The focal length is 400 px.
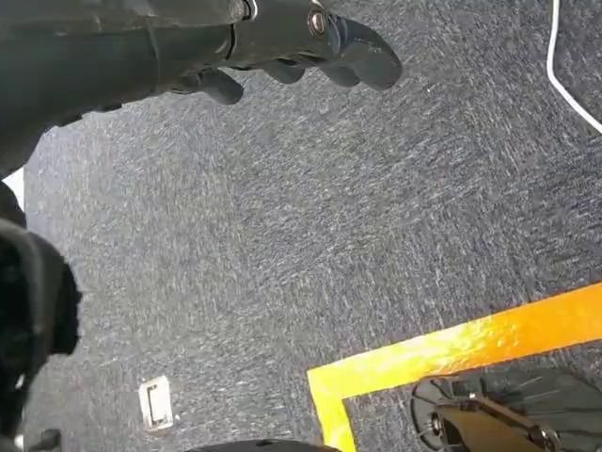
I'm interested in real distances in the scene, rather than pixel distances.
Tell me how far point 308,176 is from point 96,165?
0.852 metres

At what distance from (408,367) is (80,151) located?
128.4cm

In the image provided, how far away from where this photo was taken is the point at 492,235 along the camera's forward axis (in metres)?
0.556

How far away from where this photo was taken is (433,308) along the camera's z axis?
58.8 cm

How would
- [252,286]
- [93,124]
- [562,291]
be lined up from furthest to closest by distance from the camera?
[93,124], [252,286], [562,291]

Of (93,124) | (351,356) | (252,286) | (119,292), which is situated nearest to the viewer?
(351,356)

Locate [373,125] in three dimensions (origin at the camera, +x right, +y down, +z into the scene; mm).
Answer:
(127, -175, 702)

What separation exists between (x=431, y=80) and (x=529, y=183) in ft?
0.768

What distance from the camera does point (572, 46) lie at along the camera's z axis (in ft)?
1.760

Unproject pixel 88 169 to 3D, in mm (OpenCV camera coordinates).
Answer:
(-687, -182, 1312)

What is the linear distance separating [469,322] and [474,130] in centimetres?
28.1

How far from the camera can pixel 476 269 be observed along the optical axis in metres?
0.561

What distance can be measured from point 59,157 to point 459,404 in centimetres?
151.5

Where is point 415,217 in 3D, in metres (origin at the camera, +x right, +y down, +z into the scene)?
(0.179, -0.014, 0.628)

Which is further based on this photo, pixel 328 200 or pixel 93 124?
pixel 93 124

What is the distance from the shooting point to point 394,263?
635mm

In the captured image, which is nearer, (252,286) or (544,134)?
(544,134)

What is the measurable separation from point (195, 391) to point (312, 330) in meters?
0.351

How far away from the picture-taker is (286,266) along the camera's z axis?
766 millimetres

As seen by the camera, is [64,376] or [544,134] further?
[64,376]

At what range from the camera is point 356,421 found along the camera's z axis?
0.641 m

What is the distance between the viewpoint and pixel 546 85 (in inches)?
21.60

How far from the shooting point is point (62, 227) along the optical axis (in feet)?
4.462
